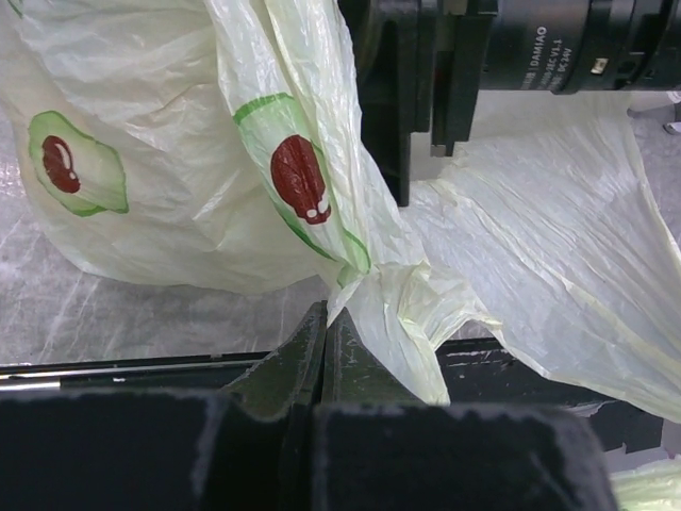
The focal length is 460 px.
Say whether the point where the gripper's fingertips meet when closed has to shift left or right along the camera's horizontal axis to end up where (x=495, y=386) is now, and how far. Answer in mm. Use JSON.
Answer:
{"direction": "right", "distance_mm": 135}

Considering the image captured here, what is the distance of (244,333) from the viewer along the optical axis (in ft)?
0.965

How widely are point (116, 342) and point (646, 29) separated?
28.2 centimetres

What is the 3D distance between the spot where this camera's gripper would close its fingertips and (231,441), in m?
0.111

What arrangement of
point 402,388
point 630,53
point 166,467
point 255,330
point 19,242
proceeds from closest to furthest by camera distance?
point 166,467 < point 402,388 < point 630,53 < point 19,242 < point 255,330

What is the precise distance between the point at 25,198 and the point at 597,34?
0.268 metres

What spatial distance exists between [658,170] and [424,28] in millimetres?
490

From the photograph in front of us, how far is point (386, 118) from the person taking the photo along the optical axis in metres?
0.156

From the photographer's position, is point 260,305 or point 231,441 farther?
point 260,305

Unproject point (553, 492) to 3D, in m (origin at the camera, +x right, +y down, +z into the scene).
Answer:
(0.014, 0.016, 0.029)

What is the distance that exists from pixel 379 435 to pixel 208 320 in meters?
0.267

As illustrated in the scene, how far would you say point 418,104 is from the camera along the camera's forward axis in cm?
14.6

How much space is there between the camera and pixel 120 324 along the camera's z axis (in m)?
0.262

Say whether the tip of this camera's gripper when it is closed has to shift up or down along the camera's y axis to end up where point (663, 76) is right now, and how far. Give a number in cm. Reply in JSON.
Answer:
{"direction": "up", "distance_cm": 8.1}

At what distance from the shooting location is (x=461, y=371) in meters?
0.372

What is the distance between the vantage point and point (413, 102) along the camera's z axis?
14.4cm

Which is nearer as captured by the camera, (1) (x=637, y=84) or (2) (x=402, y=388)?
(2) (x=402, y=388)

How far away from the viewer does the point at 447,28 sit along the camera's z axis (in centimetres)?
14.2

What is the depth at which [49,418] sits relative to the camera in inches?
1.30

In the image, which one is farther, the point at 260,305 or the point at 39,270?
the point at 260,305

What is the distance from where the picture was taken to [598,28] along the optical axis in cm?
14.7

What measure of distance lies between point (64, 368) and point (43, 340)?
0.019 metres

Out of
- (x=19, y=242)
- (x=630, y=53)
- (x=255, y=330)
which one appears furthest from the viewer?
(x=255, y=330)

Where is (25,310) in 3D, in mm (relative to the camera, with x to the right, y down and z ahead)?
(-165, 29, 242)

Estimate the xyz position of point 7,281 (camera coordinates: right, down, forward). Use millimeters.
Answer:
(-171, 13, 238)

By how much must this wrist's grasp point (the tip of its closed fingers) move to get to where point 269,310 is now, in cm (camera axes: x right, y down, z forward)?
(-4.3, 1.7, 15.1)
